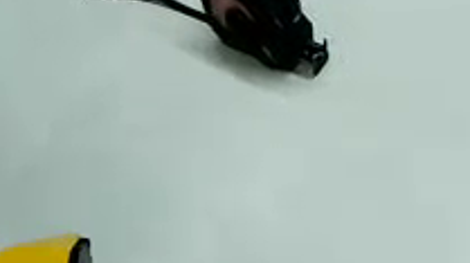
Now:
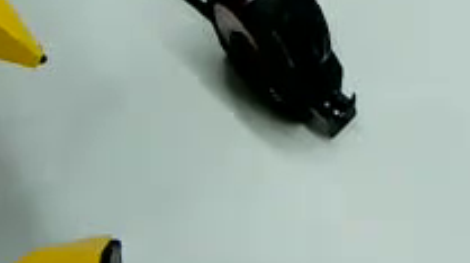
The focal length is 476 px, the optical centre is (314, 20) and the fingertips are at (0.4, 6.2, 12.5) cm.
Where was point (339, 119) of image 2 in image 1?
[318, 61]
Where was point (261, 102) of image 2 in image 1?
[256, 60]
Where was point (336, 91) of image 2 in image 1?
[310, 41]
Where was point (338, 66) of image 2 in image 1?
[308, 22]
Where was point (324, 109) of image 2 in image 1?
[306, 55]
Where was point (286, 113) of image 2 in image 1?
[277, 65]
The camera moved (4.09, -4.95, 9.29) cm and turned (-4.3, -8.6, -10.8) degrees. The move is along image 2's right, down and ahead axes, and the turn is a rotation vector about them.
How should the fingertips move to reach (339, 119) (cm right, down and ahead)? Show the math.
Match in image 1: (318, 61)
Lens distortion: small
With the camera's turn undone = (318, 61) rotated by (4.3, 8.6, 10.8) degrees = (385, 32)
Disparity in y = 32 - 119 = -87 px
Pixels from centre = 32 - 20 = 12 px
Depth = (focal length * move down - pixels from centre * move ahead) / disparity = (476 * (-4.95) - 12 * 9.29) / (-87) = (-2356.2 - 111.48) / (-87) = -2467.68 / (-87) = 28.4 cm
Right of the camera = (x - centre x) * depth / focal length = (339 - 314) * 28.4 / 476 = 1.5 cm
Down from the camera = (y - centre y) * depth / focal length = (119 - 20) * 28.4 / 476 = 5.9 cm
Offset = (right, down, depth) - fingertips = (1.5, 5.9, 28.4) - (0.4, 6.2, 12.5) = (1.1, -0.3, 15.9) cm
If I closed now, would that point be between the fingertips? no
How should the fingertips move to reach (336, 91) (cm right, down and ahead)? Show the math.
Match in image 1: (310, 41)
Lens distortion: small
With the camera's turn undone = (310, 41) rotated by (4.3, 8.6, 10.8) degrees = (381, 11)
Disparity in y = 11 - 91 = -80 px
Pixels from centre = 11 - 20 = -9 px
Depth = (focal length * move down - pixels from centre * move ahead) / disparity = (476 * (-4.95) - (-9) * 9.29) / (-80) = (-2356.2 - (-83.61)) / (-80) = -2272.59 / (-80) = 28.4 cm
Right of the camera = (x - centre x) * depth / focal length = (336 - 314) * 28.4 / 476 = 1.3 cm
Down from the camera = (y - centre y) * depth / focal length = (91 - 20) * 28.4 / 476 = 4.2 cm
Offset = (right, down, depth) - fingertips = (1.3, 4.2, 28.4) - (0.4, 6.2, 12.5) = (0.9, -2.0, 15.9) cm
If I closed now, would that point be between the fingertips? no
